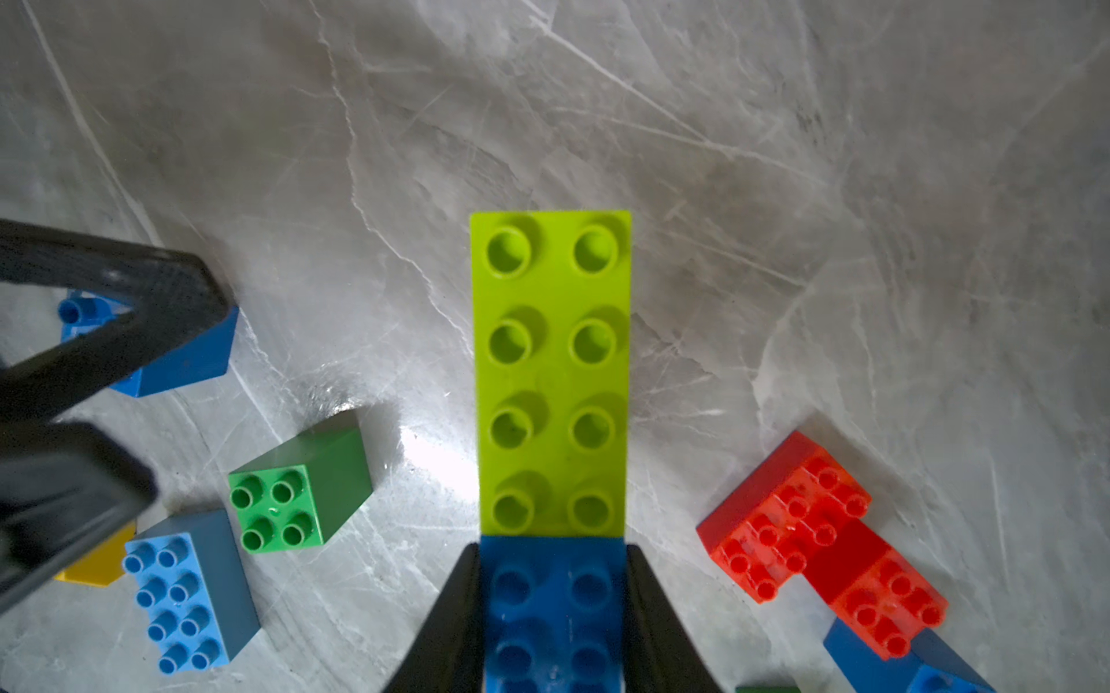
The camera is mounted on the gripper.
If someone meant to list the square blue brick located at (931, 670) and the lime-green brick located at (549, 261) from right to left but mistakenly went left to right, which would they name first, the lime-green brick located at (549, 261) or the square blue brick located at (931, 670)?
The lime-green brick

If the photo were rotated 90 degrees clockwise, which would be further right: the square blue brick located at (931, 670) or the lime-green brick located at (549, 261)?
The lime-green brick

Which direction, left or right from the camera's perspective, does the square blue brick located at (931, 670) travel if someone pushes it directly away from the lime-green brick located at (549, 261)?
Right

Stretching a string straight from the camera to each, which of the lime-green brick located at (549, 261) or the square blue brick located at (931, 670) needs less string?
The lime-green brick

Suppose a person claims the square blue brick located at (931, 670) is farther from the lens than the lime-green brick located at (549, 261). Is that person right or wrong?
Right

